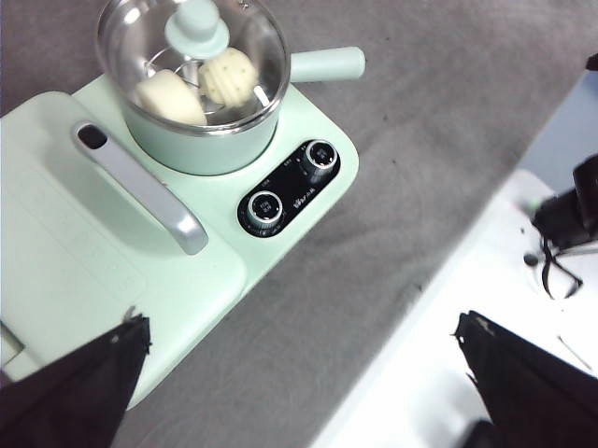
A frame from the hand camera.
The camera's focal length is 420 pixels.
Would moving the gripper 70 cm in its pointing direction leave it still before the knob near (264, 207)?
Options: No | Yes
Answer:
No
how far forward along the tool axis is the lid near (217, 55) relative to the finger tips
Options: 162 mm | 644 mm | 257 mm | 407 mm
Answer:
257 mm
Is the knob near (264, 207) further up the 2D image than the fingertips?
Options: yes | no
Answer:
yes
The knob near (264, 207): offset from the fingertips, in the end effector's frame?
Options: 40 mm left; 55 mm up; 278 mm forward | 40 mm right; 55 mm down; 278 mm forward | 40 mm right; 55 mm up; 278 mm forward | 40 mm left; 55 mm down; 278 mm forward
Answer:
40 mm left; 55 mm down; 278 mm forward
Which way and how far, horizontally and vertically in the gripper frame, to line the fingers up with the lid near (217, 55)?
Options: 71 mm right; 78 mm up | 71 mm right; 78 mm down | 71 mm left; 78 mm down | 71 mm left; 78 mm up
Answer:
71 mm left; 78 mm up
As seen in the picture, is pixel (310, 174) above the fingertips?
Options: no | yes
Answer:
yes
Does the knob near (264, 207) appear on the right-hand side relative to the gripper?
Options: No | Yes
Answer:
No
